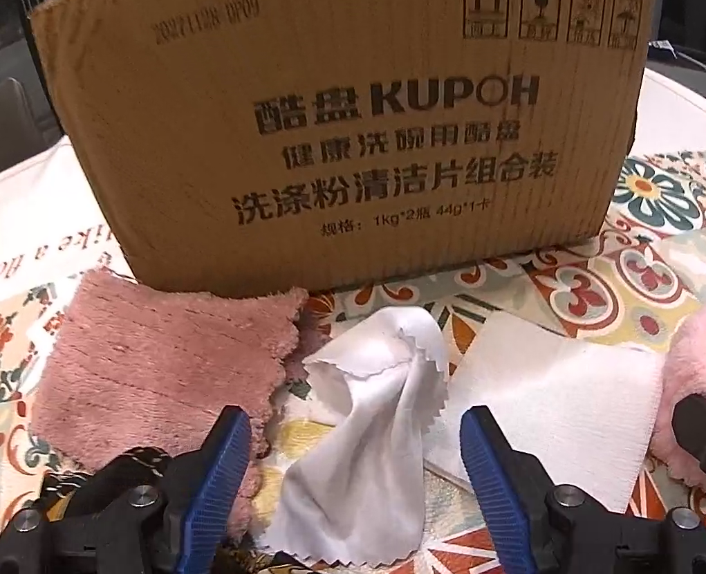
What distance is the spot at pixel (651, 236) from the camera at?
Approximately 21.0 centimeters.
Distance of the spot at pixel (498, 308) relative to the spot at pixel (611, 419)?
Approximately 7.3 centimeters.
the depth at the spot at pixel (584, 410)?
Approximately 13.4 centimeters.
